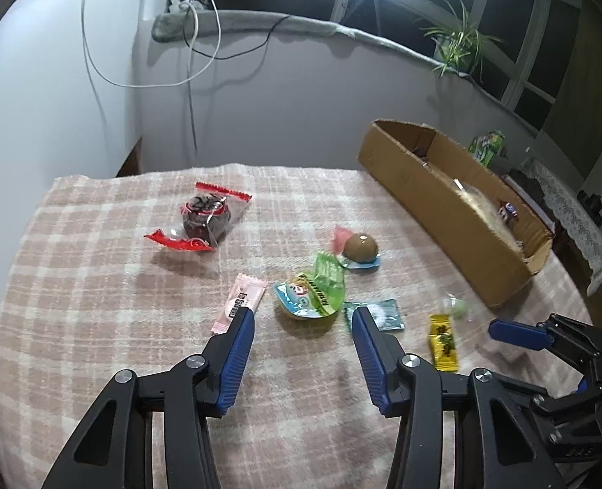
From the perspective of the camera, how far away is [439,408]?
5.2 centimetres

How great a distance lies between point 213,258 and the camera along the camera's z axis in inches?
6.98

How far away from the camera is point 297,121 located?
1.997 ft

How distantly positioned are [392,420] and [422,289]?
0.371 ft

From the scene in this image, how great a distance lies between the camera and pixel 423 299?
0.618 feet

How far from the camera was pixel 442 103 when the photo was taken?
61.5 cm

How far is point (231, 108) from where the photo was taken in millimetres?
544

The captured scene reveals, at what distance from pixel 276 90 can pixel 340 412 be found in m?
0.63

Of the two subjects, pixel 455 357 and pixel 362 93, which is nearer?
pixel 455 357

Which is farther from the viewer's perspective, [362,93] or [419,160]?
[362,93]

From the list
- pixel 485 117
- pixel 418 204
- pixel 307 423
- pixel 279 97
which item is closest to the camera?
pixel 307 423

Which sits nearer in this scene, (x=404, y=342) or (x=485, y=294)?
(x=404, y=342)

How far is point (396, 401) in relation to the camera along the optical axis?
2.45 inches

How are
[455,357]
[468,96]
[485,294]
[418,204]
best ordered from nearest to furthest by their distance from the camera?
[455,357]
[485,294]
[418,204]
[468,96]

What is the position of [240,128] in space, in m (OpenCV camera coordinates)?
(-0.156, -0.298, 0.591)

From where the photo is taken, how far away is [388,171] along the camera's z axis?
268 millimetres

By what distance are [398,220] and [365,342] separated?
7.34 inches

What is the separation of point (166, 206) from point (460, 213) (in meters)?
0.27

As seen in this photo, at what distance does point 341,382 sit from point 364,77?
67.1 centimetres

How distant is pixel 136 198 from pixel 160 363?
15.6cm

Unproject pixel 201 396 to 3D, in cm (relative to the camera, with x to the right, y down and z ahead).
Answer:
(-3.1, 4.6, 6.3)

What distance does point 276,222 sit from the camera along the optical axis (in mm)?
214

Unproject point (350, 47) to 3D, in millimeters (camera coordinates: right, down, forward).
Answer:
(119, -481, 470)
